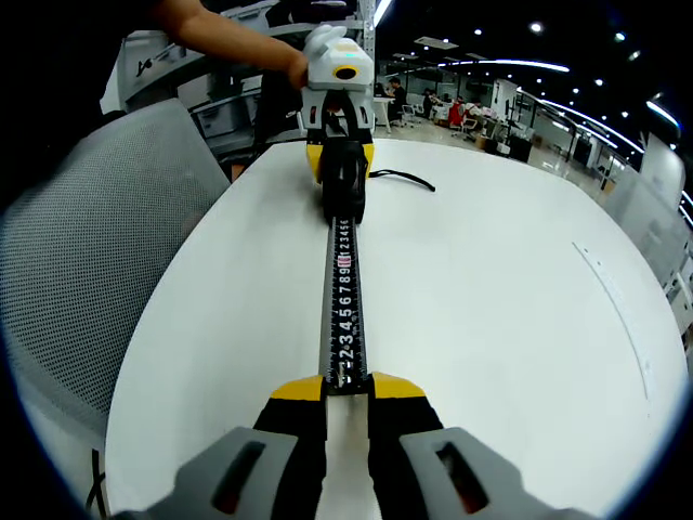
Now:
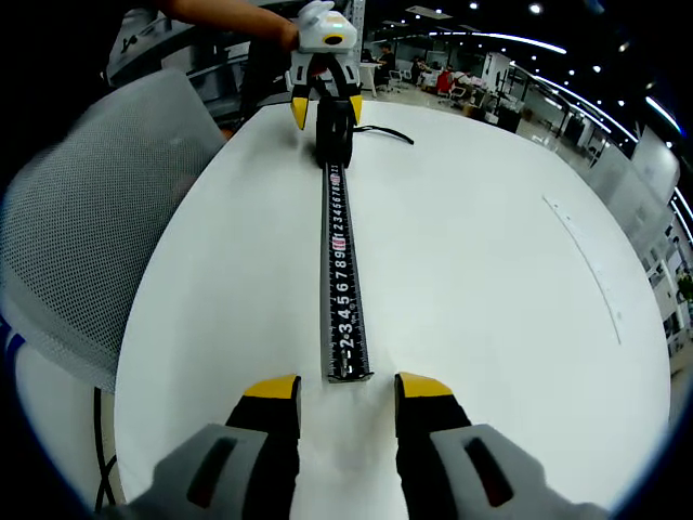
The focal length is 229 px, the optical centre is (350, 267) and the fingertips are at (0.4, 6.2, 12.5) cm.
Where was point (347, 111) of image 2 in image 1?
[357, 152]
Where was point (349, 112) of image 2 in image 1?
[359, 154]
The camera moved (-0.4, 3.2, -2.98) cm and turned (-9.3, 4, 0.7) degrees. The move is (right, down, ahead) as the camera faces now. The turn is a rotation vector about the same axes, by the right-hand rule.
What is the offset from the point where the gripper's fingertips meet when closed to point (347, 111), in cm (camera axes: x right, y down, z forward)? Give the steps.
In image 1: (357, 152)
Lens distortion: too large to triangulate
Depth by eye: about 22.5 cm
Right of the camera: about -0.5 cm
Down from the camera: about -18.4 cm
Offset = (right, down, depth) - fingertips = (-0.5, -18.4, 22.5) - (0.4, 6.2, 12.5) = (-0.9, -24.6, 10.0) cm
Between the fingers? no
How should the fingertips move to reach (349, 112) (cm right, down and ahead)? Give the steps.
In image 1: (359, 154)
Lens distortion: too large to triangulate
Depth by eye: about 22.7 cm
Right of the camera: about -0.2 cm
Down from the camera: about -18.4 cm
Offset = (right, down, depth) - fingertips = (-0.2, -18.4, 22.7) - (0.4, 6.2, 12.5) = (-0.6, -24.6, 10.2) cm
Between the fingers? no
